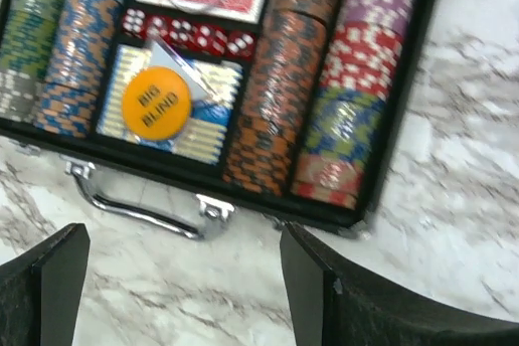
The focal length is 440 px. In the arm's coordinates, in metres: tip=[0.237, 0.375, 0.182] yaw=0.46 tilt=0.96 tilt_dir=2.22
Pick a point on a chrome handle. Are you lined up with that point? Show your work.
Chrome handle: at (215, 210)
Spot straight below the gripper: (257, 218)
Error right in the picture ≈ -0.022 m
Error up in the picture ≈ 0.007 m
Picture right, in the arm's axes = (cos(yaw), sin(yaw)) = (cos(0.46), sin(0.46)) = (0.896, 0.444)
Picture up, in the arm's axes = (-sin(yaw), cos(yaw)) = (-0.444, 0.896)
Move = error right × picture right + error up × picture up = -0.022 × (0.896, 0.444) + 0.007 × (-0.444, 0.896) = (-0.023, -0.003) m
Goal = tip + move = (0.237, 0.375) + (-0.023, -0.003) = (0.214, 0.372) m
Length of the move = √((-0.023)² + (-0.003)²) = 0.023 m
Lined up (within 0.02 m)? 0.023 ≥ 0.02, so no
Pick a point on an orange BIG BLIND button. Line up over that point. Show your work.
Orange BIG BLIND button: at (156, 100)
Spot straight below the gripper: (257, 218)
Error right in the picture ≈ -0.059 m
Error up in the picture ≈ 0.079 m
Picture right, in the arm's axes = (cos(yaw), sin(yaw)) = (cos(0.46), sin(0.46)) = (0.896, 0.444)
Picture up, in the arm's axes = (-sin(yaw), cos(yaw)) = (-0.444, 0.896)
Move = error right × picture right + error up × picture up = -0.059 × (0.896, 0.444) + 0.079 × (-0.444, 0.896) = (-0.088, 0.045) m
Goal = tip + move = (0.237, 0.375) + (-0.088, 0.045) = (0.149, 0.420) m
Length of the move = √((-0.088)² + 0.045²) = 0.099 m
Lined up before moving (within 0.02 m)? 0.099 ≥ 0.02, so no
